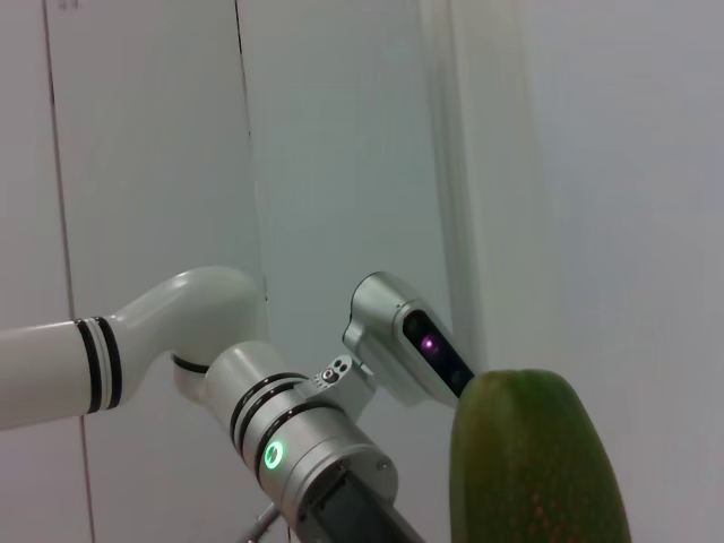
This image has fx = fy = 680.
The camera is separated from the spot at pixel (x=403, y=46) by 129.2 centimetres.
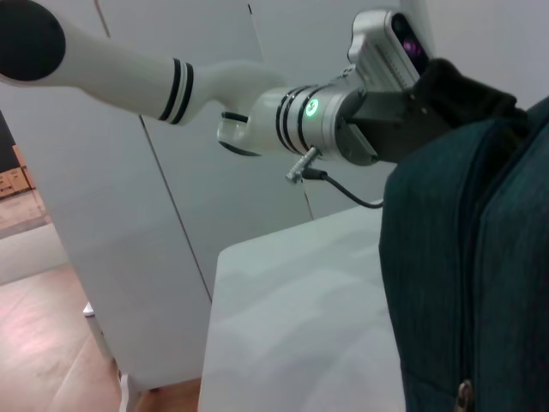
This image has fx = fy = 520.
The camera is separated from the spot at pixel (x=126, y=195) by 140.2 centimetres.
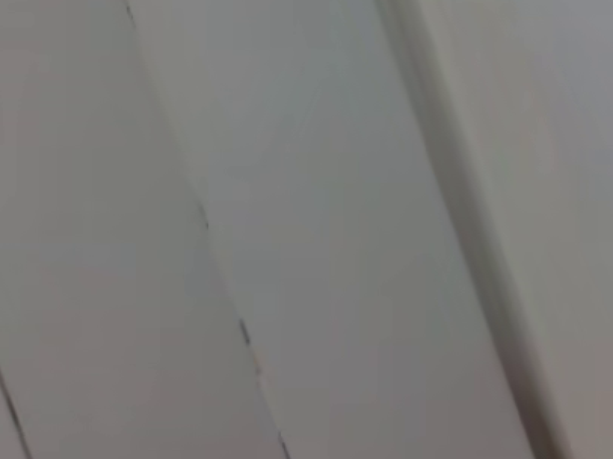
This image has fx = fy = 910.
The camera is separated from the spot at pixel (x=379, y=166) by 132.7 centimetres.
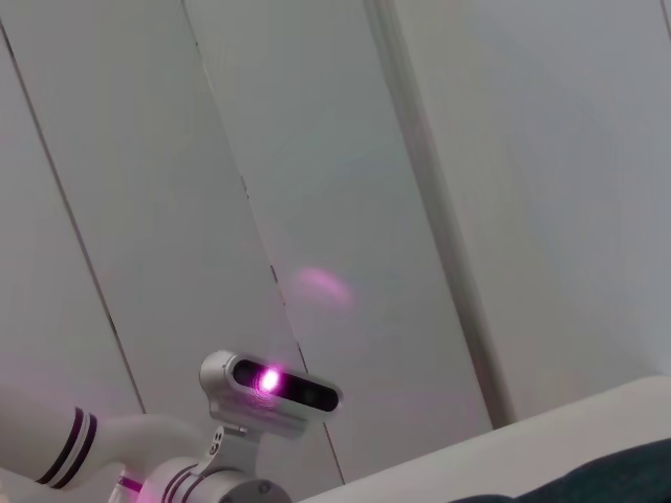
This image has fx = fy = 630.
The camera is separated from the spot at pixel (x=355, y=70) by 128.0 centimetres.
